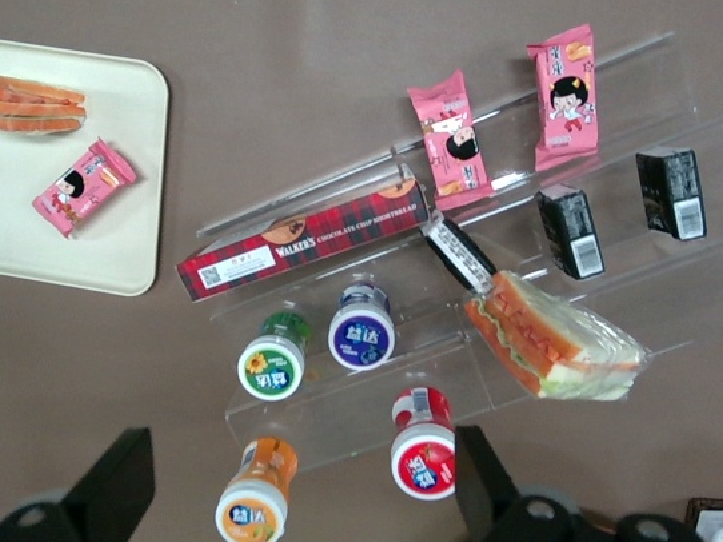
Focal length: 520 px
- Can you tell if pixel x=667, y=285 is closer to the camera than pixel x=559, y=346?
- nope
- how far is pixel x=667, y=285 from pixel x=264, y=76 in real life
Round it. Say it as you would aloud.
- fifty centimetres
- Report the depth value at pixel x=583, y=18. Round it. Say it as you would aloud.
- fifty-two centimetres
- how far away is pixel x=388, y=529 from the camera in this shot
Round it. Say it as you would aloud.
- sixty-seven centimetres
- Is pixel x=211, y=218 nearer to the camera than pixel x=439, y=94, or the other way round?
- pixel x=439, y=94
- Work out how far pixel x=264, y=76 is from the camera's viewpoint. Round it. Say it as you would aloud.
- fifty-four centimetres
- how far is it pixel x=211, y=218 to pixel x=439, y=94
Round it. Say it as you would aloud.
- twenty-eight centimetres
